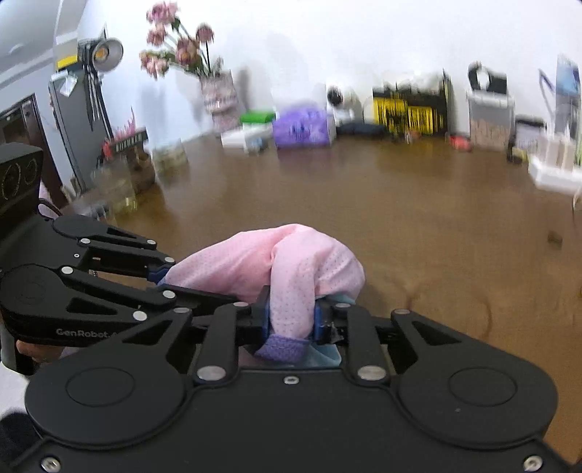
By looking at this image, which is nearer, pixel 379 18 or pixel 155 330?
pixel 155 330

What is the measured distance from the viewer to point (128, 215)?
46.8 centimetres

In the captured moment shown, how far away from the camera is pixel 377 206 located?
1.078 ft

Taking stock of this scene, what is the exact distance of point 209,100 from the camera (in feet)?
2.756

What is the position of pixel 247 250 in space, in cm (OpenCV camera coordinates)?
(-2.4, 0.9, 13.8)

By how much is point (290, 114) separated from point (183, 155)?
0.334 m

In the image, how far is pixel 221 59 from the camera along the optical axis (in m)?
0.873

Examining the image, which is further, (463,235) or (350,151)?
(350,151)

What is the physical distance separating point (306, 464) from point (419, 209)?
32.0 centimetres

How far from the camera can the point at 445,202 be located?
1.010 feet

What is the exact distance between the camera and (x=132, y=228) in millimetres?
418

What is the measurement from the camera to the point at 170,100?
1268 mm

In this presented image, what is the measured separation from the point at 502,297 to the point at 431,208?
0.153 m

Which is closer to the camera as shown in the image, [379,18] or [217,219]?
[217,219]

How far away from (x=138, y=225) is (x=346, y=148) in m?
0.432

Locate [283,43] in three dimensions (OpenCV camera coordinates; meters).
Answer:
(-0.036, -0.606, 0.715)

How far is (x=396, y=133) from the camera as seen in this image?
574mm
